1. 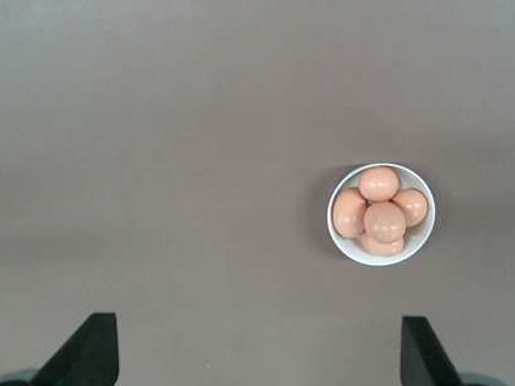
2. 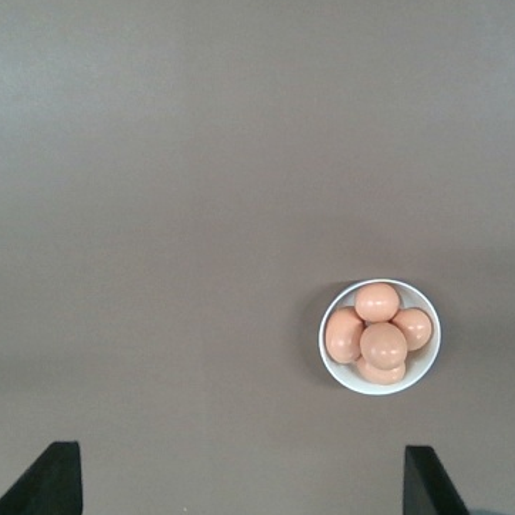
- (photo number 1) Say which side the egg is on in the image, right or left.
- right
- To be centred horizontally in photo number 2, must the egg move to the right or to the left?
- left
